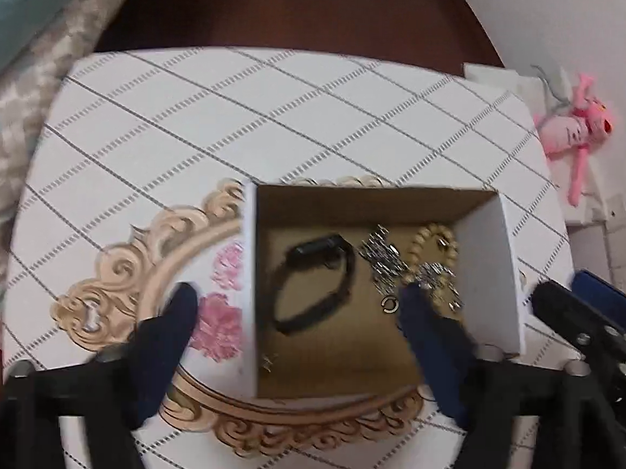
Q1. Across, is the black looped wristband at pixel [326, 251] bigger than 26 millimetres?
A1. yes

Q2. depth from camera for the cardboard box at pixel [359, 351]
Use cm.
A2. 22.0

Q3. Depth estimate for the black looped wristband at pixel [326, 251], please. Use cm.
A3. 21.6

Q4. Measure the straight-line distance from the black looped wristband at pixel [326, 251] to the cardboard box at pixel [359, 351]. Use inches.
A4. 3.2

